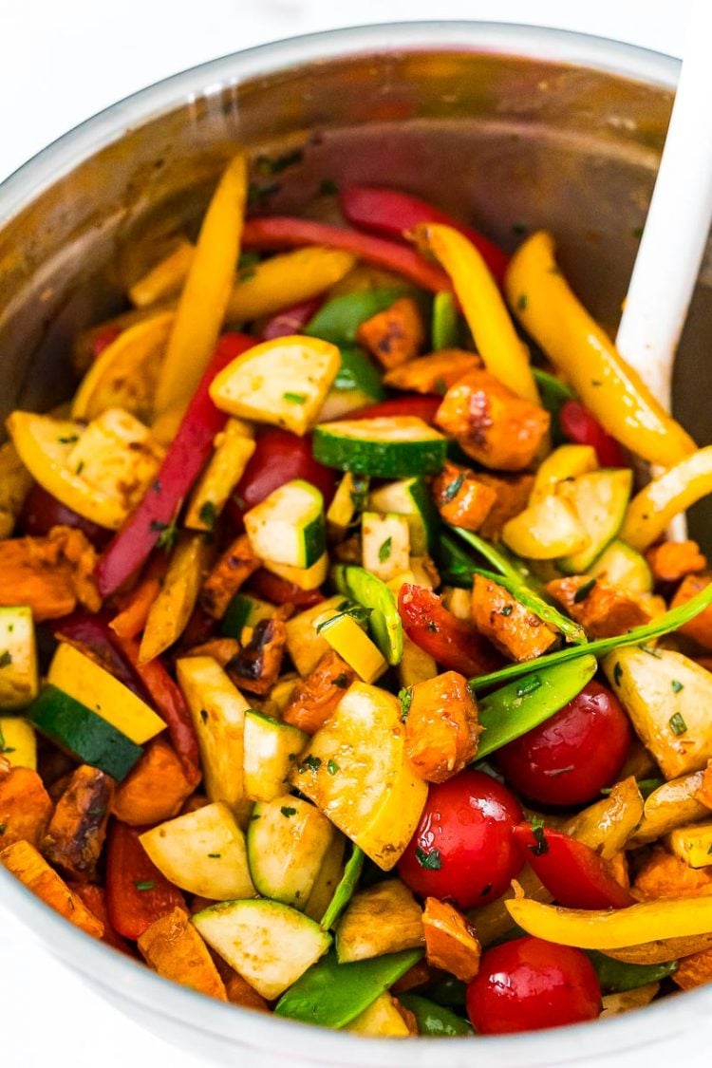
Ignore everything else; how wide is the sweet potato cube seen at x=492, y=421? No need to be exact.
2 cm

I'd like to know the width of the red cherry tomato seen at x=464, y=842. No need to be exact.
3 cm

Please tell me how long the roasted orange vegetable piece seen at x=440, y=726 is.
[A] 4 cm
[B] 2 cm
[B] 2 cm

